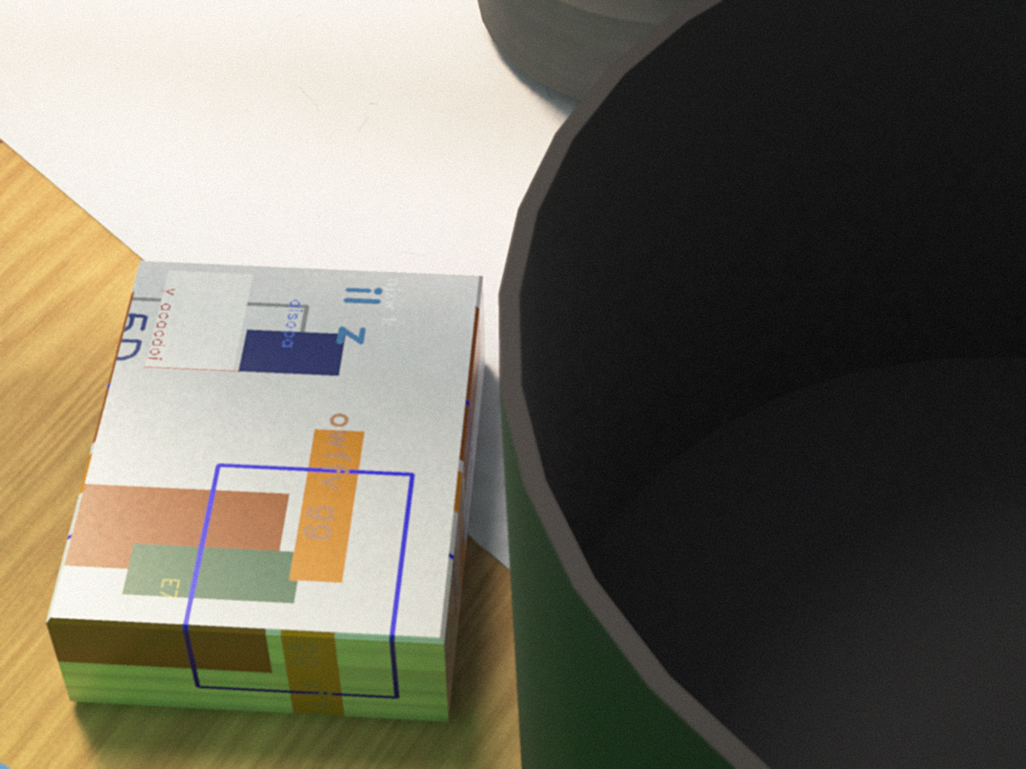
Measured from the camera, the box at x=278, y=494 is 38cm away.
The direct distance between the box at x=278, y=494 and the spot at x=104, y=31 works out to 18cm.
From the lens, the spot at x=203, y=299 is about 42cm away.
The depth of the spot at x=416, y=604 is 37cm.
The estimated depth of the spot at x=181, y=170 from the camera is 48cm.
